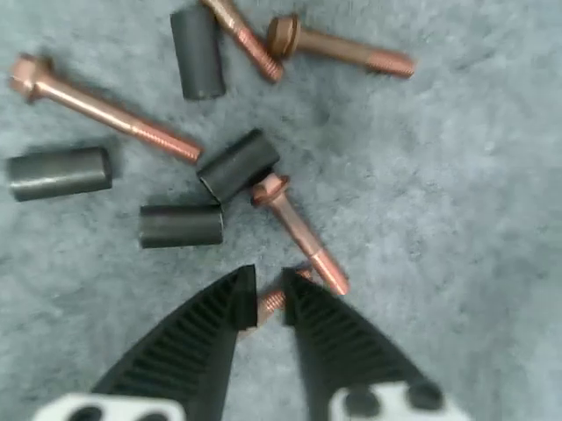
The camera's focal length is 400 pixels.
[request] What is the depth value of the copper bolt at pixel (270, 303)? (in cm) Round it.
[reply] It's about 19 centimeters away.
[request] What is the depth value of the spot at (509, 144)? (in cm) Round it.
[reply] It's about 23 centimeters away.
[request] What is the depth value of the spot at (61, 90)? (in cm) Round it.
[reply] It's about 15 centimeters away.
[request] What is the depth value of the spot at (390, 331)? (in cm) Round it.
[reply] It's about 22 centimeters away.
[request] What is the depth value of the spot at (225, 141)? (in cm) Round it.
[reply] It's about 18 centimeters away.
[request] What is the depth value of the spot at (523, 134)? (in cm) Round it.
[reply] It's about 23 centimeters away.
